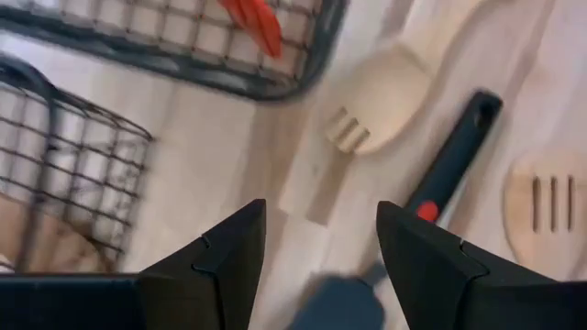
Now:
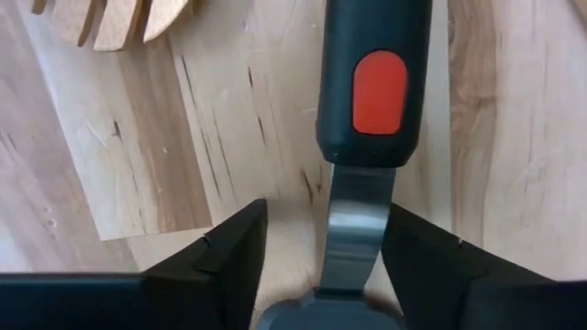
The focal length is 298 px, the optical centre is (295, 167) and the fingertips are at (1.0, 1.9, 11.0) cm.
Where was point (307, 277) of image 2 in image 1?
[352, 270]
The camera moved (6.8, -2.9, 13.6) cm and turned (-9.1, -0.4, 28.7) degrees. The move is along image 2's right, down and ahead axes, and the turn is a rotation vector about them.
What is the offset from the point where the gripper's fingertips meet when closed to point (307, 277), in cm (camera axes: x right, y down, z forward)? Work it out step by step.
Same point in image 1: (352, 270)
Lens distortion: small
Corrected for the turn = (352, 270) rotated by (9.1, 0.4, -28.7) degrees = (382, 183)
Disparity in y = 183 - 277 = -94 px
Pixels from centre = 183 - 167 = 16 px
Depth = (focal length * move down - pixels from centre * move ahead) / disparity = (298 * (-2.9) - 16 * 13.6) / (-94) = (-864.2 - 217.6) / (-94) = -1081.8 / (-94) = 11.5 cm
Right of the camera = (x - centre x) * depth / focal length = (307 - 295) * 11.5 / 298 = 0.5 cm
Down from the camera = (y - centre y) * depth / focal length = (277 - 167) * 11.5 / 298 = 4.2 cm
Offset = (right, down, depth) - fingertips = (0.5, 4.2, 11.5) - (1.0, 1.9, 11.0) = (-0.5, 2.3, 0.5) cm
Between the fingers? no
